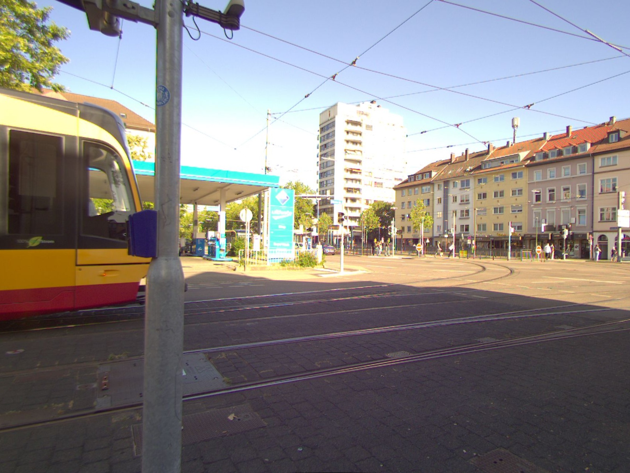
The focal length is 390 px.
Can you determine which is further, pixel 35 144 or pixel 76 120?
pixel 76 120

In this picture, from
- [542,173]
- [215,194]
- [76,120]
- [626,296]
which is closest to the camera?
[76,120]

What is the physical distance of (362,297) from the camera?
9233 millimetres

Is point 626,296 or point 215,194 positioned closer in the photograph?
point 626,296

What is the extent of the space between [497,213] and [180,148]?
72.5 m

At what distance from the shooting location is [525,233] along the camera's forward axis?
61368mm

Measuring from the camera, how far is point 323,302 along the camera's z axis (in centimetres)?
829

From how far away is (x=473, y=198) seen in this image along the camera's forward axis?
71.0m

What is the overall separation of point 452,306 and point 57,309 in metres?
6.89

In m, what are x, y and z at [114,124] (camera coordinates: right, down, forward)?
(-3.03, -1.63, 6.05)

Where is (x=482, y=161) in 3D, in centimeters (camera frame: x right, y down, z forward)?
(3084, -1330, 6991)

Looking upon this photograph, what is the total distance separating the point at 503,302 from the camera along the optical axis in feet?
27.9

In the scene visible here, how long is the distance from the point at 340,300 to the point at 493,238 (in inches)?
2901

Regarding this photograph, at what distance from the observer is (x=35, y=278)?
5.53 metres

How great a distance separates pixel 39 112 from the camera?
5572 millimetres

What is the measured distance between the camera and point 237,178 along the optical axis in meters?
23.3

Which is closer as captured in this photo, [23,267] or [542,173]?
[23,267]

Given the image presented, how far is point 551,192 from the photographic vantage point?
2281 inches

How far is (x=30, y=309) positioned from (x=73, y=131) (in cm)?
247

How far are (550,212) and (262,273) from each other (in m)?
57.4

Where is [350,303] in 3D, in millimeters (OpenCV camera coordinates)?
(753, 1376, 8218)

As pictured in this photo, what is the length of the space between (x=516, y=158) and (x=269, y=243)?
58208 millimetres

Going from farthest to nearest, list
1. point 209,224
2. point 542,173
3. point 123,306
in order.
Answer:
point 542,173, point 209,224, point 123,306
